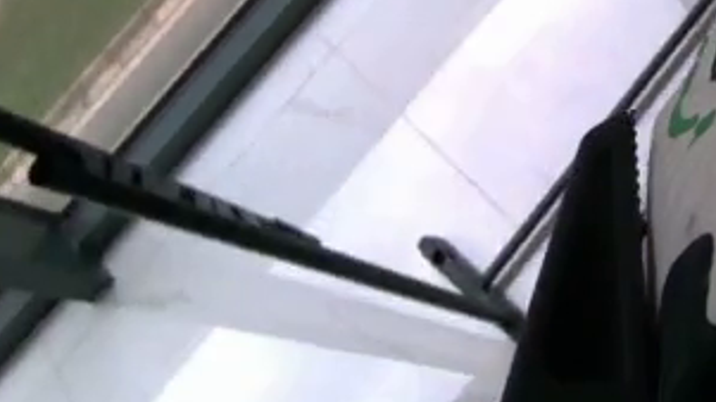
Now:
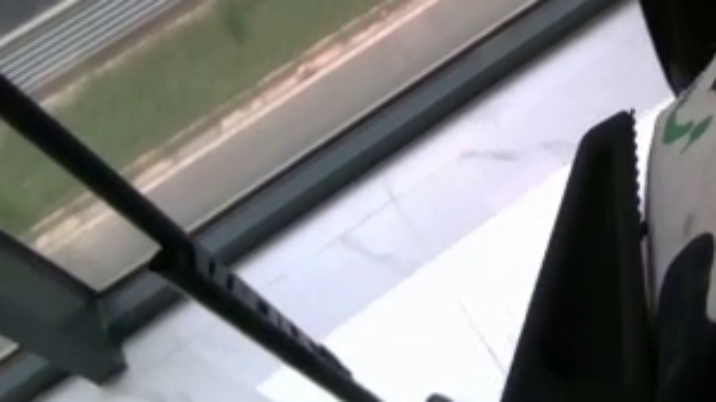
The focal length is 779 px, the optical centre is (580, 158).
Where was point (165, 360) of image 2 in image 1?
[149, 263]
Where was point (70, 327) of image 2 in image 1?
[39, 256]
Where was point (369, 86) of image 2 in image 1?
out of view
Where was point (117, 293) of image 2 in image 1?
[78, 211]
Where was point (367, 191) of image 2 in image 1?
[305, 47]
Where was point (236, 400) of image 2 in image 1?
[232, 287]
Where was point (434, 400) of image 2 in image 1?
[425, 243]
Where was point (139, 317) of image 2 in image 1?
[109, 228]
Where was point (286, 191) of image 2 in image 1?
[220, 66]
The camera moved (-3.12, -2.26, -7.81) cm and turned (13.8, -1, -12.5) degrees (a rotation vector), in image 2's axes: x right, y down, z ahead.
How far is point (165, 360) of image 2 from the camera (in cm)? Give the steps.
In image 1: (149, 263)
Lens distortion: small
Corrected for the turn = (149, 263) rotated by (-13.8, 1, 12.5) degrees = (112, 359)
Disparity in x = 112 - 165 = -53 px
Pixels from centre = 112 - 580 = -468 px
Depth = (focal length * move right - pixels from centre * move ahead) / disparity = (779 * (-3.12) - (-468) * (-7.81)) / (-53) = (-2430.48 - 3655.08) / (-53) = -6085.56 / (-53) = 114.8 cm
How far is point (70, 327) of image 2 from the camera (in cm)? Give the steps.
In image 1: (39, 256)
Lens distortion: small
Corrected for the turn = (39, 256) rotated by (-13.8, 1, 12.5) degrees = (7, 327)
Disparity in x = 7 - 70 = -63 px
Pixels from centre = 7 - 580 = -573 px
Depth = (focal length * move right - pixels from centre * move ahead) / disparity = (779 * (-3.12) - (-573) * (-7.81)) / (-63) = (-2430.48 - 4475.13) / (-63) = -6905.61 / (-63) = 109.6 cm
